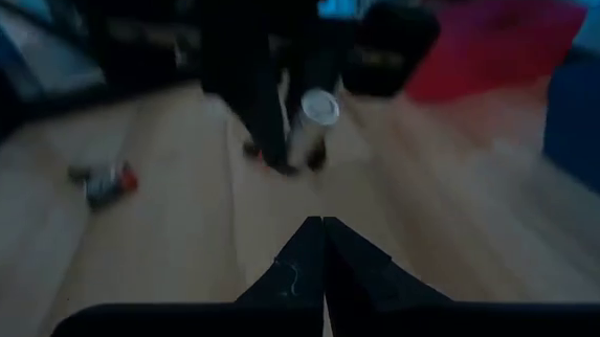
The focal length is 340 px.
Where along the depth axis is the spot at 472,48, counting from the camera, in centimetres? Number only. 34.5
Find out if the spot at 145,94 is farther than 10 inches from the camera Yes
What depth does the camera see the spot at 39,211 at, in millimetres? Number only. 330
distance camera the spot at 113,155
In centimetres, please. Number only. 39.8
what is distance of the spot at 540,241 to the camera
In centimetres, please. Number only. 21.8
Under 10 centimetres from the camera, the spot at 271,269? Yes
